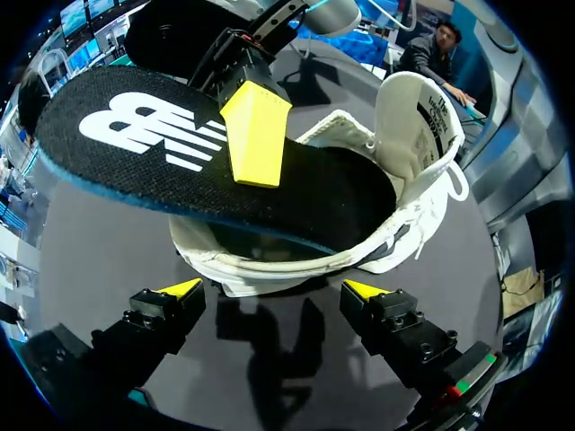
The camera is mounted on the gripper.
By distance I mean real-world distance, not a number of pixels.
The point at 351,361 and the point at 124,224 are 13 inches apart.
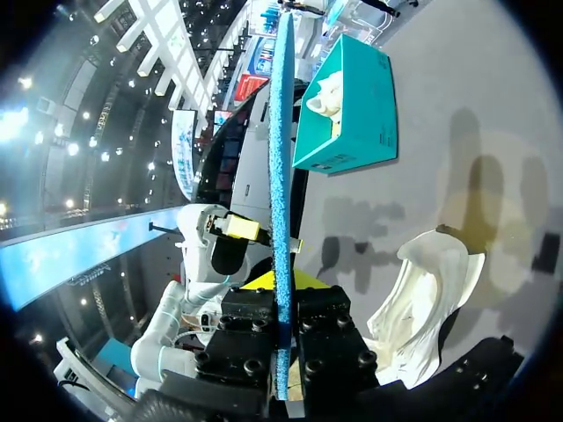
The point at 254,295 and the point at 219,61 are 339 inches apart.
